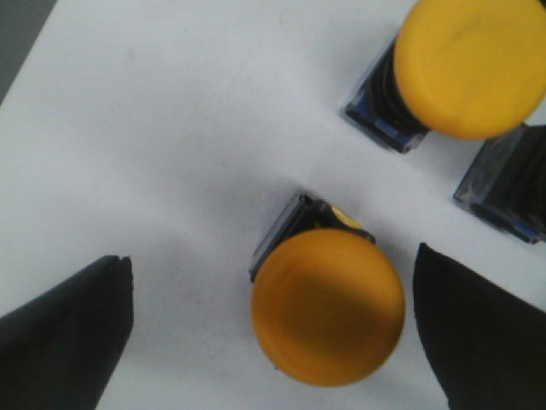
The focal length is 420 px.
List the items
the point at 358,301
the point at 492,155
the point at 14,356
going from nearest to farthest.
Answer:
the point at 14,356 < the point at 358,301 < the point at 492,155

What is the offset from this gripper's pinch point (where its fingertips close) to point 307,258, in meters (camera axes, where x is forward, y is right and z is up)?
(-0.015, 0.009, 0.016)

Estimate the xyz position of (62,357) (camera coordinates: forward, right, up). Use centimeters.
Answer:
(8.1, -4.0, -3.2)

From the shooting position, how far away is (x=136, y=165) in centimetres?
17.4

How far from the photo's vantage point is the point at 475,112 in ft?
0.334

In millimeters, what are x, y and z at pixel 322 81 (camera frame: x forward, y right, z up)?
(172, 20, 43)

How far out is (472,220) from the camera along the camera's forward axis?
178 mm

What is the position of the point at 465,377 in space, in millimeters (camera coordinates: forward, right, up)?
(94, 42, -42)

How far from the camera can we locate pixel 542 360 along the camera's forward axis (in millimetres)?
68

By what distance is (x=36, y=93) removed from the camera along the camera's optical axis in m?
0.172

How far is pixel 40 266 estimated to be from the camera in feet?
0.582

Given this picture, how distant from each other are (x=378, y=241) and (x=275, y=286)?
8.7 centimetres

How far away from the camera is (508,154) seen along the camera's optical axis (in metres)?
0.158

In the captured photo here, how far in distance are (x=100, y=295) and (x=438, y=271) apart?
8.0 cm

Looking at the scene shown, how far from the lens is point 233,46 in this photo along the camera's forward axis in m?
0.171

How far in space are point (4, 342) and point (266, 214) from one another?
115 mm

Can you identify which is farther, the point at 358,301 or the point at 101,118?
the point at 101,118

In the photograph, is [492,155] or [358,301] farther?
[492,155]

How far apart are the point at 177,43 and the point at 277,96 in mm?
45

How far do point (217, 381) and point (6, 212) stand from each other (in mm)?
113

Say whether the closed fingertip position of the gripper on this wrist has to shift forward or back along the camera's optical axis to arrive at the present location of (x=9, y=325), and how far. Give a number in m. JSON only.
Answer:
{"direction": "back", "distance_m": 0.040}

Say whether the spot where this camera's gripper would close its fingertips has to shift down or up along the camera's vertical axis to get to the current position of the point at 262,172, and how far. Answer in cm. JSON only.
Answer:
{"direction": "up", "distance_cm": 3.9}

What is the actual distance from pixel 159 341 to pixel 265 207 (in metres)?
0.073

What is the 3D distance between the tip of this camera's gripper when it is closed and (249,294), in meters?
0.065

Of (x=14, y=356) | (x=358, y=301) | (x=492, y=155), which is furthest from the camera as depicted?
(x=492, y=155)

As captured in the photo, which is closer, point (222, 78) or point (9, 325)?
point (9, 325)

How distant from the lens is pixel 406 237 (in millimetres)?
178
